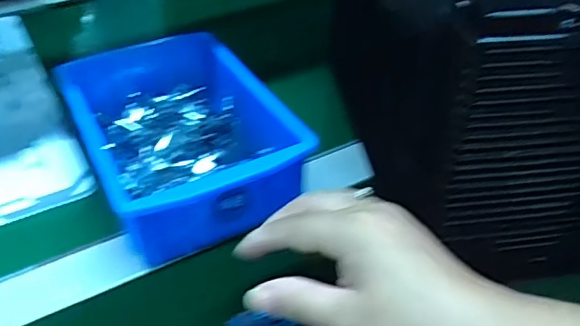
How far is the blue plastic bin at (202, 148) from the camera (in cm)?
42.6
